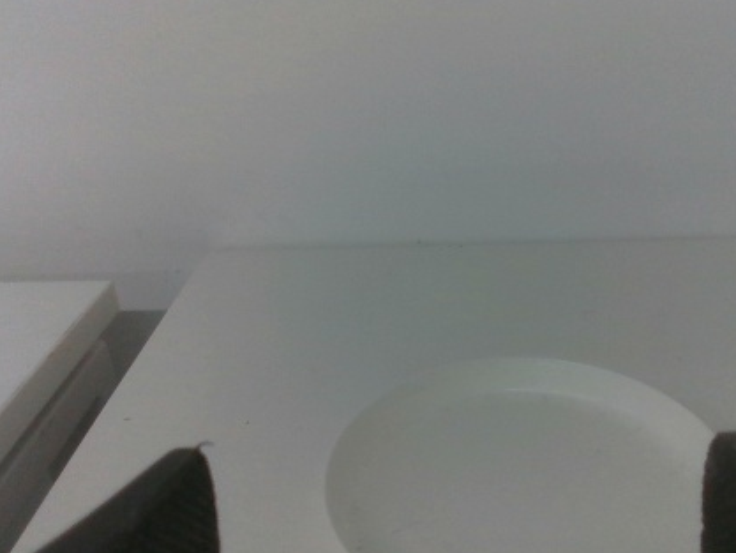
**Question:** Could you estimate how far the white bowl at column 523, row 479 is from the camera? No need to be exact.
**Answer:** about 15 inches

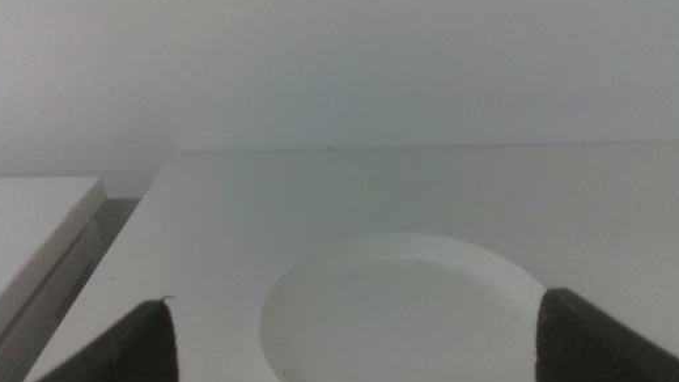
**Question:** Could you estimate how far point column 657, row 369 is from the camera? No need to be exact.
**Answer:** about 3 inches

